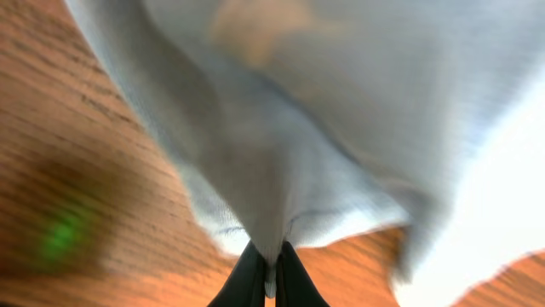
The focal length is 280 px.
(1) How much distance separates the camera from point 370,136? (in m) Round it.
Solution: 0.09
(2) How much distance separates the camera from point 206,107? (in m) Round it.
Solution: 0.08
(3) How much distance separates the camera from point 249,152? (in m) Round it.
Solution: 0.09
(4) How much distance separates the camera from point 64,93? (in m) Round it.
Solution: 0.07
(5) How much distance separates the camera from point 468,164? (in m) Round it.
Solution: 0.09
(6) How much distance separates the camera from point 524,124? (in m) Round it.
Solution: 0.09
